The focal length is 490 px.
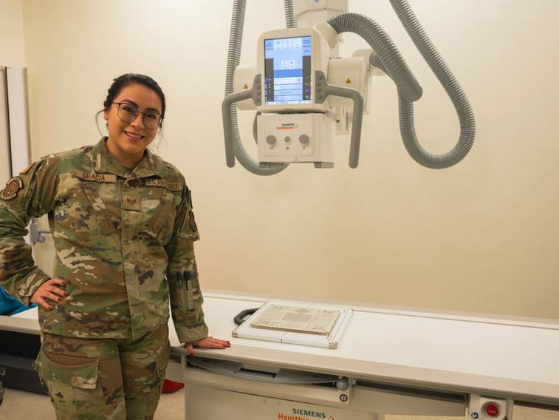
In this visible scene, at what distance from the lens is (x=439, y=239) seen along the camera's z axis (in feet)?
8.77

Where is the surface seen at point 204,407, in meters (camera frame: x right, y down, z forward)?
(-0.26, 0.67, 1.67)

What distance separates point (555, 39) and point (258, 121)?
1729 millimetres

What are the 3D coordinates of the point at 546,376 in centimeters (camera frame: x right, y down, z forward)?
(70, 44, 133)

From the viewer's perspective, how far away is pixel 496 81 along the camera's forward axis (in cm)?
252

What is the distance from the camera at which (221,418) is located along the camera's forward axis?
164 cm

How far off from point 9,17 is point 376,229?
2824 mm

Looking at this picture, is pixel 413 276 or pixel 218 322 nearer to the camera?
pixel 218 322

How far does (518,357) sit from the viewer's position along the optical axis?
4.80 feet

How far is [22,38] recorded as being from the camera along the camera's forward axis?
3.39 meters

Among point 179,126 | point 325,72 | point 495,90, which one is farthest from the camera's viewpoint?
point 179,126

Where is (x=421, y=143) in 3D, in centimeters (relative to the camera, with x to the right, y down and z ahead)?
(75, -35, 265)

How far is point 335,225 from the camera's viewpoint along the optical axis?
111 inches

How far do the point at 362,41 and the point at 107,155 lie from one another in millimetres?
1790

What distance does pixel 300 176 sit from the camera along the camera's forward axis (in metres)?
2.86

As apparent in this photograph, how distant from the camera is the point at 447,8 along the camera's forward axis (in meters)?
2.55

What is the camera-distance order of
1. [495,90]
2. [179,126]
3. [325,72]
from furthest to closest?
[179,126] → [495,90] → [325,72]

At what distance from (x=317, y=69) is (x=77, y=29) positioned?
2430 millimetres

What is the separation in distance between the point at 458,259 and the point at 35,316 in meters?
2.05

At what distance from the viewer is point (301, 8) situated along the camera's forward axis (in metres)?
1.66

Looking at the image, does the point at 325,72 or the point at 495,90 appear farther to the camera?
the point at 495,90

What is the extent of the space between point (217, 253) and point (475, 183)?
1.55m
